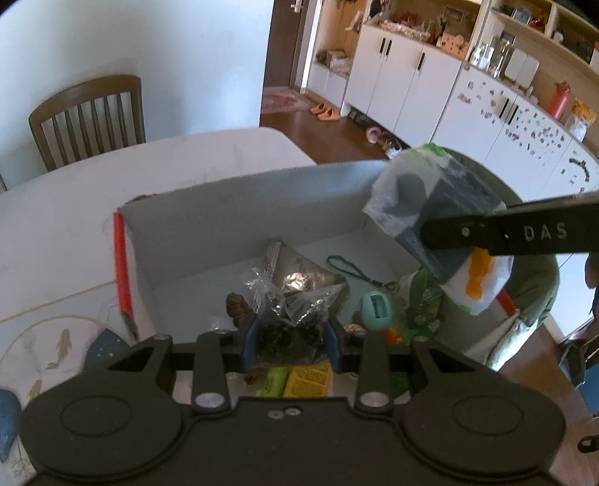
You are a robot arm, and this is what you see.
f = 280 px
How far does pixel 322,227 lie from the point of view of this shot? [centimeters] 32.7
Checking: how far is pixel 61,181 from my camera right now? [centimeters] 34.7
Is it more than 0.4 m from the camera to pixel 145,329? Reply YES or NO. NO.
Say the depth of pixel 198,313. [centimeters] 26.0
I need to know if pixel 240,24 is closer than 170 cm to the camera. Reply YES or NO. YES.
